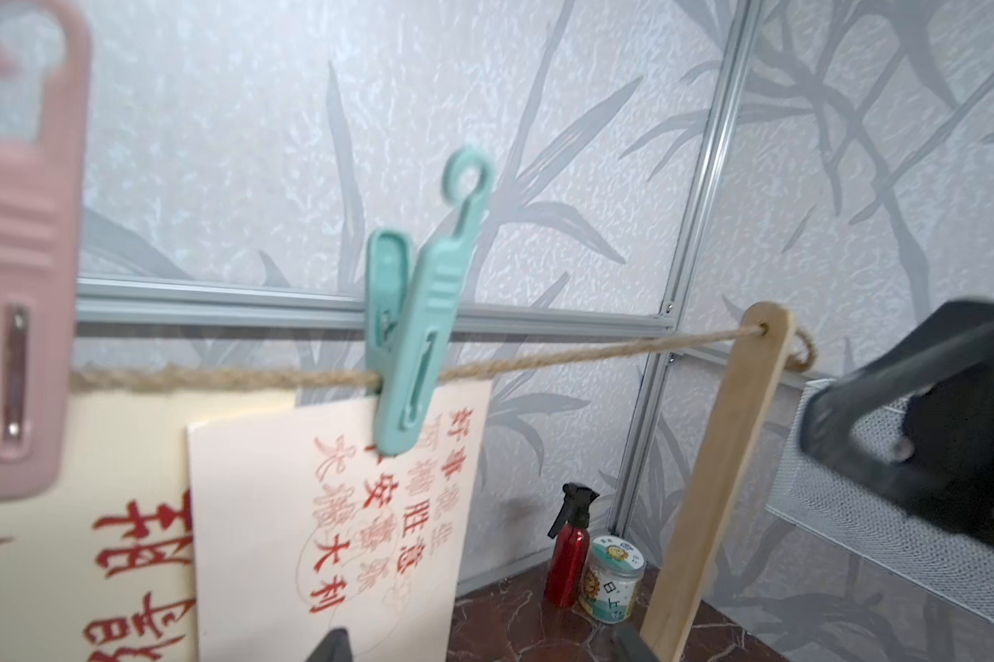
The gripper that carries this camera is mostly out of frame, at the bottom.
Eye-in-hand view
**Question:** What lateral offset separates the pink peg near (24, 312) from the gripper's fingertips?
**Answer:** Left 0.078 m.

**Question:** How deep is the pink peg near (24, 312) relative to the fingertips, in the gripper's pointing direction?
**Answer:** 0.016 m.

